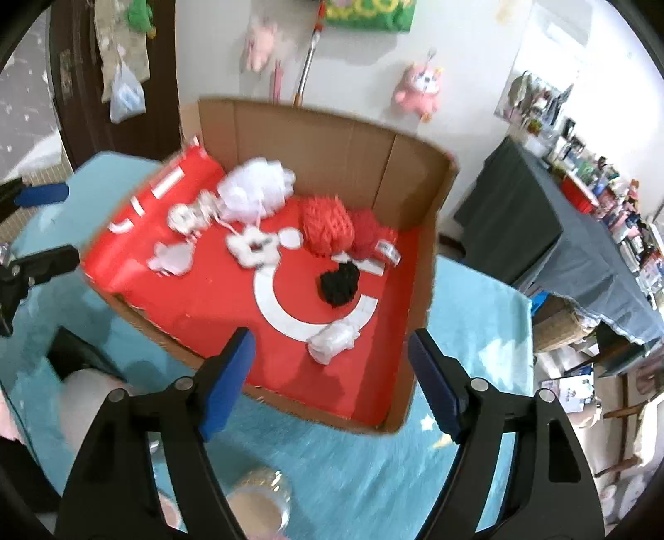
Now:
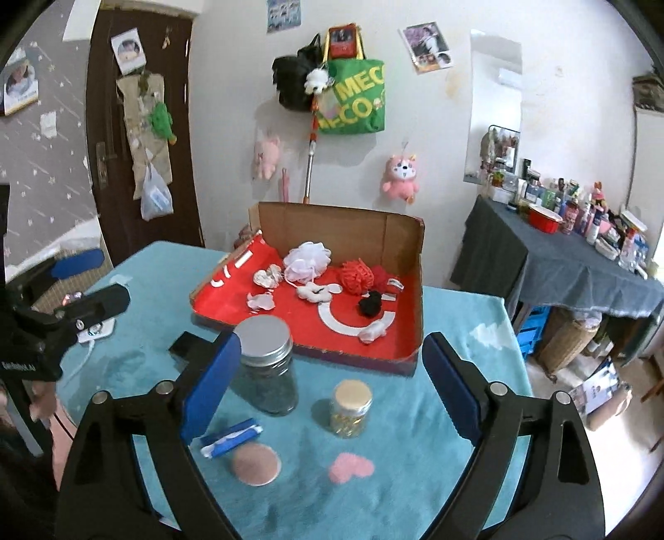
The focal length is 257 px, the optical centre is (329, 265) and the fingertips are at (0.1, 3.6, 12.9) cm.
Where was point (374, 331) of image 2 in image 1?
[335, 342]
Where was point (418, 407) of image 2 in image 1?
[371, 480]
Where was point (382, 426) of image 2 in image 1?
[317, 498]
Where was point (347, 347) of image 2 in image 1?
[284, 363]
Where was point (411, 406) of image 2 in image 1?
[363, 478]
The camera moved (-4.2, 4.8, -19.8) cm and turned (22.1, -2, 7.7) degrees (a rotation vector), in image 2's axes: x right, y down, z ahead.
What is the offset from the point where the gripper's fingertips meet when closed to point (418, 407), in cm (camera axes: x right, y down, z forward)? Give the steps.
Match in image 1: (371, 480)
Lens distortion: too large to triangulate
Depth ≈ 28.0 cm
Right of the camera ≈ 11.4 cm
Down from the camera ≈ 18.3 cm
From the fingertips = (right, down, depth) - fingertips = (11.4, 18.3, 28.0) - (0.1, 3.6, 12.9) = (11.3, 14.7, 15.1) cm
Between the fingers? no
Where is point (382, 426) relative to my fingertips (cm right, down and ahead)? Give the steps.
Match in image 1: (317, 498)
Lens distortion: too large to triangulate
Depth ≈ 26.0 cm
Right of the camera ≈ 6.4 cm
Down from the camera ≈ 19.5 cm
From the fingertips = (right, down, depth) - fingertips = (6.4, 19.5, 26.0) - (0.1, 3.6, 12.9) = (6.3, 15.9, 13.1) cm
Between the fingers? no
